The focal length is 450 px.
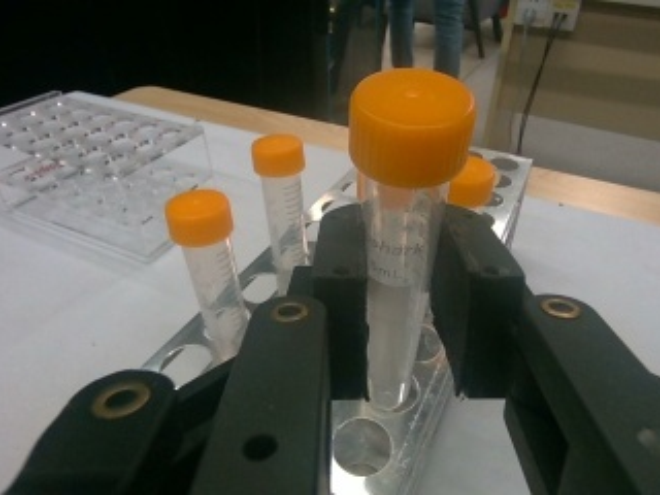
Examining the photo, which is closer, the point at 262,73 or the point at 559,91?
the point at 559,91

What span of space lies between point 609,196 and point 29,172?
1.624 ft

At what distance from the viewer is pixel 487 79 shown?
274.2 cm

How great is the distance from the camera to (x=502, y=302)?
0.07 meters

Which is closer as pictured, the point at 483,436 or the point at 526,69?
the point at 483,436

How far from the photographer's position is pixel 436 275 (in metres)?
0.09

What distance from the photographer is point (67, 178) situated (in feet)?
1.05

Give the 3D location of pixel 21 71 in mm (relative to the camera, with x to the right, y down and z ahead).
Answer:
(-632, -364, 972)

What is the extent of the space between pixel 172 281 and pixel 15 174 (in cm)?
14.9

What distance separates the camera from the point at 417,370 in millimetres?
160

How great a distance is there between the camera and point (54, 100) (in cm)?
39.1

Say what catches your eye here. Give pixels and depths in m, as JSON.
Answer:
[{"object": "orange cap", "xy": [411, 135], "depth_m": 0.059}, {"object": "metal tube rack", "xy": [390, 427], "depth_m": 0.144}]

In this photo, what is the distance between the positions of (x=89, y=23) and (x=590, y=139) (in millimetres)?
1411

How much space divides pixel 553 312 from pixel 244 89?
59.62 inches

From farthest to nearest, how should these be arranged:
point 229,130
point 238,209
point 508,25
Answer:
point 508,25 > point 229,130 > point 238,209

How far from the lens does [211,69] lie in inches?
53.70

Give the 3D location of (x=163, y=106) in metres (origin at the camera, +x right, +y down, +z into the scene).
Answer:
(-0.220, -0.189, 0.616)

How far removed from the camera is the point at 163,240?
1.105 feet
